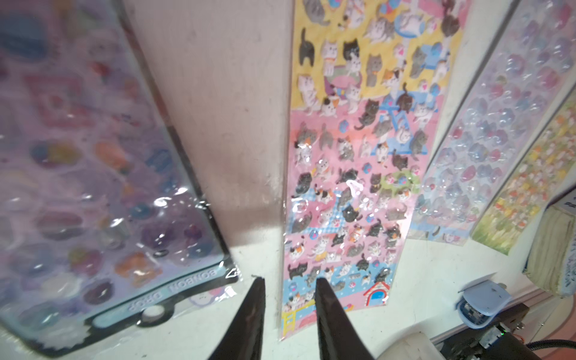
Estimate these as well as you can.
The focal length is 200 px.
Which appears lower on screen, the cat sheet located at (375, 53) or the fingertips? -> the fingertips
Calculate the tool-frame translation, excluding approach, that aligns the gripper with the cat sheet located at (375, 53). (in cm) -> 4.2 cm to the right; 9.4 cm up
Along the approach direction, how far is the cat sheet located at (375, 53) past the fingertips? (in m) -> 0.050 m
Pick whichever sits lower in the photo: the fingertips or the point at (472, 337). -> the point at (472, 337)
